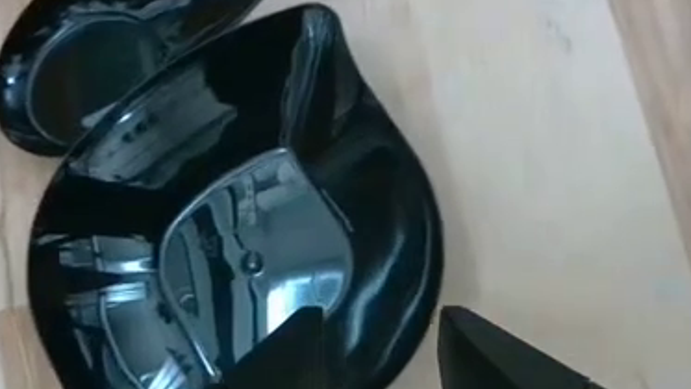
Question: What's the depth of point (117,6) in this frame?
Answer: The depth is 15.0 cm.

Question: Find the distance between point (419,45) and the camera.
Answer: It's roughly 14.8 cm from the lens.

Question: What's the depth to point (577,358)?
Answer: About 12.5 cm.

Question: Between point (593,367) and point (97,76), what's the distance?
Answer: Somewhere around 13.6 cm.

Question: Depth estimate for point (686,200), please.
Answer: Estimated at 12.7 cm.

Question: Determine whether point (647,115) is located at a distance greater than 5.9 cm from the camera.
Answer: Yes.

